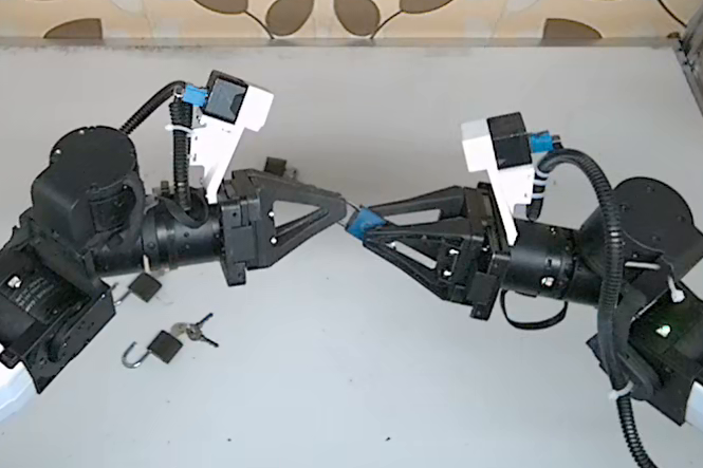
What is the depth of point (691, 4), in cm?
120.0
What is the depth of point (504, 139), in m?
0.552
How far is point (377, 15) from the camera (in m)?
1.233
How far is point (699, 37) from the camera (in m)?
1.225
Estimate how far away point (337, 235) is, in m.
0.606
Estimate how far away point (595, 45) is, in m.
1.259
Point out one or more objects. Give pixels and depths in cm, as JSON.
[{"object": "black padlock front keys", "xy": [166, 345], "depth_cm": 91.5}]
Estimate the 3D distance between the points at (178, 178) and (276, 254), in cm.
10.2
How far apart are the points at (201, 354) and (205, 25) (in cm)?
53.8
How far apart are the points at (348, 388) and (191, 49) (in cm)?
57.8
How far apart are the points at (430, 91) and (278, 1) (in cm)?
27.6
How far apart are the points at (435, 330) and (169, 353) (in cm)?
31.3
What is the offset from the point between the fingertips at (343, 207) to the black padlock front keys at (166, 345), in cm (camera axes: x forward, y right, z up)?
30.9, -18.2, -19.7
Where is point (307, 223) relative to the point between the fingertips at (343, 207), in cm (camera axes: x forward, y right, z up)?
-0.1, -2.8, -1.2
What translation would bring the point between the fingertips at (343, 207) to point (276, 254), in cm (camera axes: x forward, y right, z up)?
-2.1, -5.2, -3.3
